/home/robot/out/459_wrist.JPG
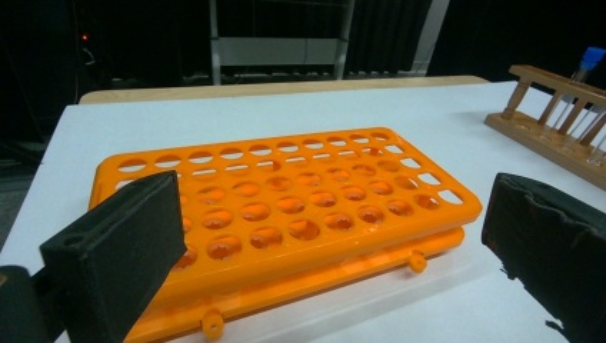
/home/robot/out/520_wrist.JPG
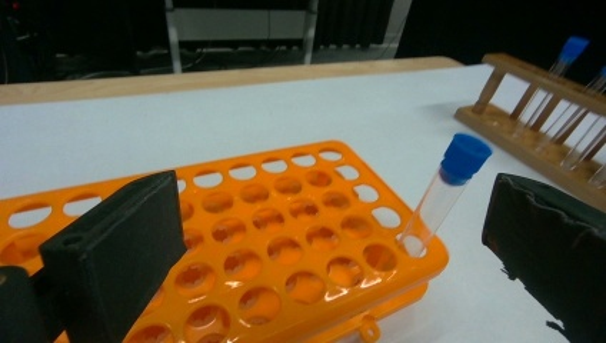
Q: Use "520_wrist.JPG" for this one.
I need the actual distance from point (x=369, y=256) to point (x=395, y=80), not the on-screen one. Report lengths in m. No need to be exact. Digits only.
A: 0.4
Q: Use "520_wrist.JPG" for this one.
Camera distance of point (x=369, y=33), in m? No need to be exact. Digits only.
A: 2.5
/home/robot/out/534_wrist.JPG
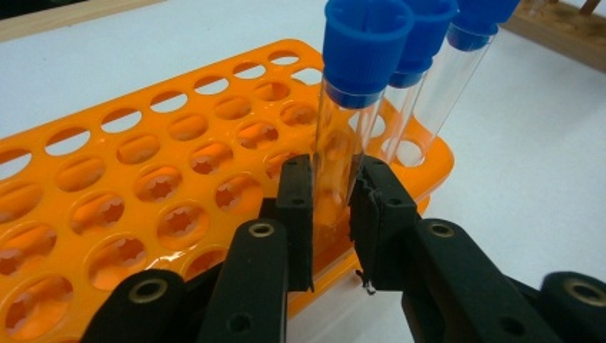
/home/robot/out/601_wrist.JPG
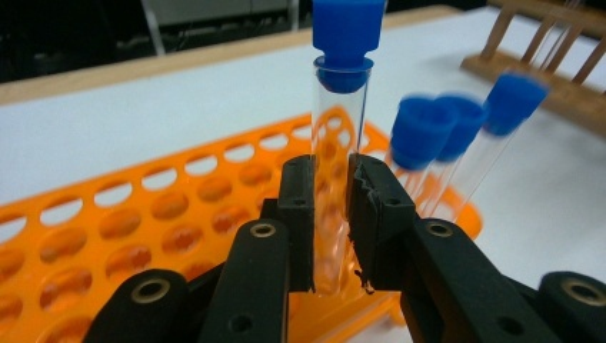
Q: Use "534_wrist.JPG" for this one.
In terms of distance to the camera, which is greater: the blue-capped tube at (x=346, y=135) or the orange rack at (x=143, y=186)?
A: orange rack
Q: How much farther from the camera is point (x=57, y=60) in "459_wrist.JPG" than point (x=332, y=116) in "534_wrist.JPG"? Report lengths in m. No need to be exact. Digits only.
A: 1.0
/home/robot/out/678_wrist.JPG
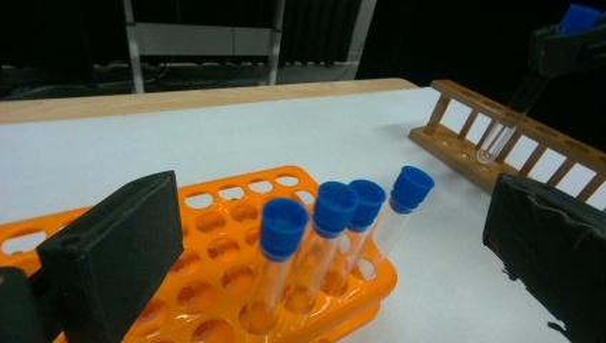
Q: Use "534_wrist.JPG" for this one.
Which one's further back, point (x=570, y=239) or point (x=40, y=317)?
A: point (x=570, y=239)
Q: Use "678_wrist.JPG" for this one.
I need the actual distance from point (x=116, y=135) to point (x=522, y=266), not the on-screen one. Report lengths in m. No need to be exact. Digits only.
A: 0.4
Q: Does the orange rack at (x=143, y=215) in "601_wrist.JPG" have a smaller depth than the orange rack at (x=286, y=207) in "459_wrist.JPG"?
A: Yes
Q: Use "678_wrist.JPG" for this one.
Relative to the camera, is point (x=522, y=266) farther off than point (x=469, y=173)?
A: No
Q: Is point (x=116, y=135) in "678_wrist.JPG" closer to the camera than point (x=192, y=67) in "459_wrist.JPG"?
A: Yes
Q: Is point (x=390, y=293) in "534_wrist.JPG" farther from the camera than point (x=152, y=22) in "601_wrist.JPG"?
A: No
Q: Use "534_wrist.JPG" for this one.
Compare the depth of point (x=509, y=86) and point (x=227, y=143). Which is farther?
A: point (x=509, y=86)
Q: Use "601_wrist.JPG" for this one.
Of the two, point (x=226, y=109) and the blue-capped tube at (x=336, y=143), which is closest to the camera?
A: blue-capped tube at (x=336, y=143)
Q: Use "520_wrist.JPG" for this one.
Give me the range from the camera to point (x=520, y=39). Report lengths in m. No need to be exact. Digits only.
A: 1.0
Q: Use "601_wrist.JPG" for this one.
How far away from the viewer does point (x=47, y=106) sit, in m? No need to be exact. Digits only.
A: 0.3
